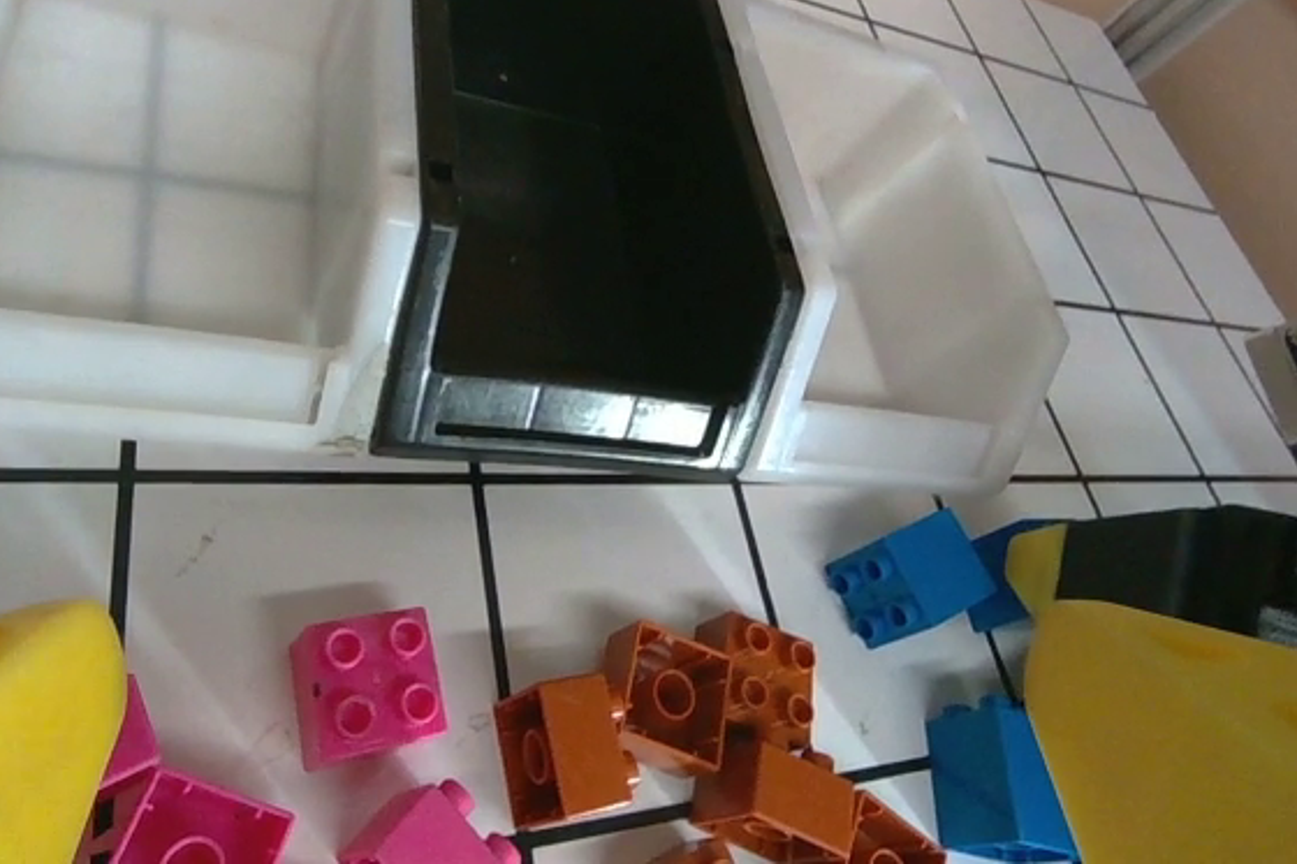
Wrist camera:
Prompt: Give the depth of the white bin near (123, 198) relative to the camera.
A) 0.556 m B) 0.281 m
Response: B)

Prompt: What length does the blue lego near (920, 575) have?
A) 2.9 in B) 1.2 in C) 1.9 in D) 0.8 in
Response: C)

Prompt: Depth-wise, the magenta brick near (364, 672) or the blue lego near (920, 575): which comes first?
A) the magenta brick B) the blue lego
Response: A)

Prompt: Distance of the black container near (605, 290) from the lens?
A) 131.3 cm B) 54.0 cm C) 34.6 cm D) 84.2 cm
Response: C)

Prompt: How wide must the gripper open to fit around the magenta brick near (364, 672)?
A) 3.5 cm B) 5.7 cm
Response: A)

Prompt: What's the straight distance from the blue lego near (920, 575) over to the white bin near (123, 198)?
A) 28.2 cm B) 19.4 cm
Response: A)

